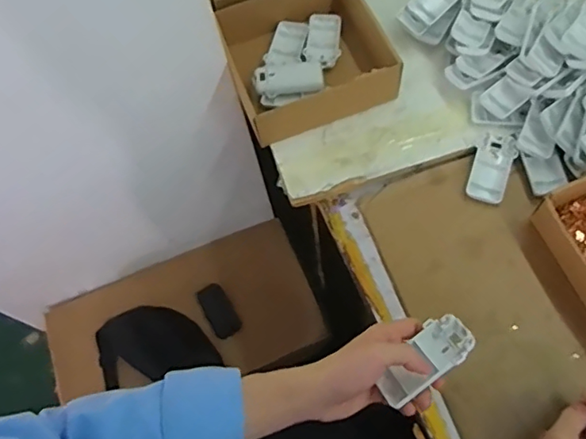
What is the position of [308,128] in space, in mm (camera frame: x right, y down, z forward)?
(21, -122, 718)

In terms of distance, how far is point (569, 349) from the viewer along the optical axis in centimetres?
58.5

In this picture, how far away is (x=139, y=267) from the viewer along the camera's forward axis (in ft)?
3.544

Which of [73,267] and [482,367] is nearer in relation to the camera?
[482,367]

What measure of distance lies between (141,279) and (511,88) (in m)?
0.761

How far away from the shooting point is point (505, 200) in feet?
2.163

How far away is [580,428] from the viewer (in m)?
0.495

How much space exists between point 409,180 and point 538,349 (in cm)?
25.8

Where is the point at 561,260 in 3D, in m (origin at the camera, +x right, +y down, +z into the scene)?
(0.306, 0.046, 0.593)

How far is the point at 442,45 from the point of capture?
0.743 m

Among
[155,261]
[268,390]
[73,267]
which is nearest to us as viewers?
[268,390]

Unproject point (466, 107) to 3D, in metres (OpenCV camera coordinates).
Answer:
(0.234, -0.151, 0.708)

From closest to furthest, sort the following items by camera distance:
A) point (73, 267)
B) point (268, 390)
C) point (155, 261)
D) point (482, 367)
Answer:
point (268, 390)
point (482, 367)
point (73, 267)
point (155, 261)

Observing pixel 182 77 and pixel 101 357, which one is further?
pixel 101 357

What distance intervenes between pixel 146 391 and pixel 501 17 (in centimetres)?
61.9

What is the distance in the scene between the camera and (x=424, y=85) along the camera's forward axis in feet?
2.404

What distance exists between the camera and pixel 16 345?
4.469ft

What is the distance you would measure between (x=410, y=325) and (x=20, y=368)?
1184 mm

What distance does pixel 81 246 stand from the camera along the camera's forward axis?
930 millimetres

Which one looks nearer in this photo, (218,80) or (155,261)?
(218,80)

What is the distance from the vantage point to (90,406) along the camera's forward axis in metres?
0.449

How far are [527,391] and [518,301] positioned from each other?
0.331 ft

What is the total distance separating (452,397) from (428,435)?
0.190 ft
